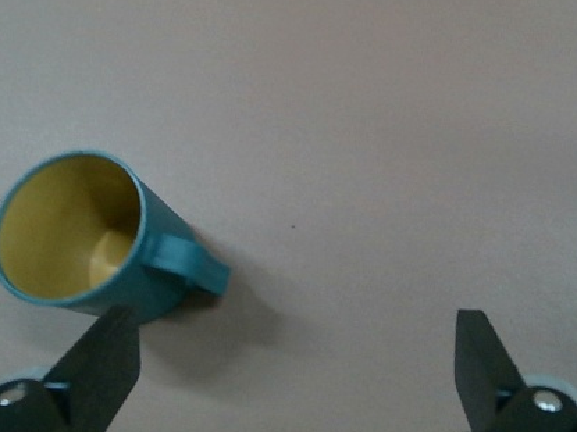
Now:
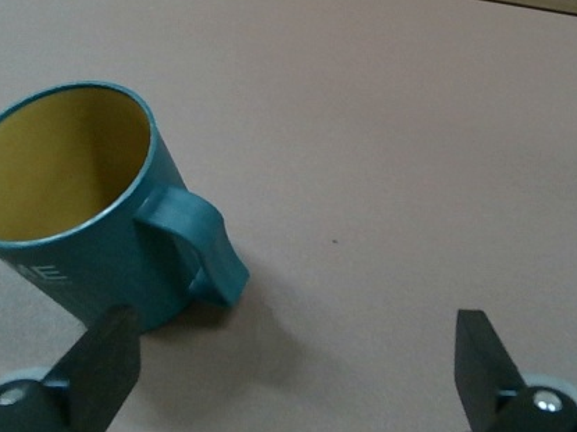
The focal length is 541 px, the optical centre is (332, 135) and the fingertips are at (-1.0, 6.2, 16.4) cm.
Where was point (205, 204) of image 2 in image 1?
[192, 245]
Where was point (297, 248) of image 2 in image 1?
[262, 234]
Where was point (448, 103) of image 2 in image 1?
[377, 90]
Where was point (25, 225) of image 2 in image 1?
[50, 261]
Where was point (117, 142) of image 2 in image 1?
[108, 186]
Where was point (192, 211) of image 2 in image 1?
[184, 252]
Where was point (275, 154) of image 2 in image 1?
[234, 153]
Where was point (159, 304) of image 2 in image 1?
[162, 299]
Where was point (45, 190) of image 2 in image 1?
[59, 232]
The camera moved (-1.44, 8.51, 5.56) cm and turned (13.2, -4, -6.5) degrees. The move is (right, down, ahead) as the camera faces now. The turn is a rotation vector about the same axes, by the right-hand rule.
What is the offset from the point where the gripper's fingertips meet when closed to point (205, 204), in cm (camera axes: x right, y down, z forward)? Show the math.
Match in image 1: (192, 245)
Lens distortion: small
With the camera's turn undone = (192, 245) rotated by (-13.2, 4, 6.5) degrees = (203, 364)
Parallax in y = 364 − 204 = 160 px
Pixels from centre = 364 − 135 = 229 px
Depth = (focal length × move down − pixels from centre × move ahead) ÷ parallax = (541 × 8.51 − 229 × 5.56) ÷ 160 = (4603.91 − 1273.24) ÷ 160 = 3330.67 ÷ 160 = 20.8 cm
Right of the camera = (x − centre x) × depth ÷ focal length = (205 − 332) × 20.8 ÷ 541 = -4.9 cm
Down from the camera = (y − centre y) × depth ÷ focal length = (204 − 135) × 20.8 ÷ 541 = 2.7 cm
Offset = (right, down, depth) − fingertips = (-4.9, 2.7, 20.8) − (-1.0, 6.2, 16.4) = (-3.9, -3.5, 4.4) cm
If I closed now, would that point be between the fingertips? no
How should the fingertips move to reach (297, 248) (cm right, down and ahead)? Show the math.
Match in image 1: (262, 234)
Lens distortion: small
With the camera's turn undone = (262, 234) rotated by (-13.2, 4, 6.5) degrees = (278, 362)
Parallax in y = 362 − 248 = 114 px
Pixels from centre = 362 − 135 = 227 px
Depth = (focal length × move down − pixels from centre × move ahead) ÷ parallax = (541 × 8.51 − 227 × 5.56) ÷ 114 = (4603.91 − 1262.12) ÷ 114 = 3341.79 ÷ 114 = 29.3 cm
Right of the camera = (x − centre x) × depth ÷ focal length = (297 − 332) × 29.3 ÷ 541 = -1.9 cm
Down from the camera = (y − centre y) × depth ÷ focal length = (248 − 135) × 29.3 ÷ 541 = 6.1 cm
Offset = (right, down, depth) − fingertips = (-1.9, 6.1, 29.3) − (-1.0, 6.2, 16.4) = (-0.9, -0.1, 12.9) cm
If I closed now, would that point be between the fingertips? no
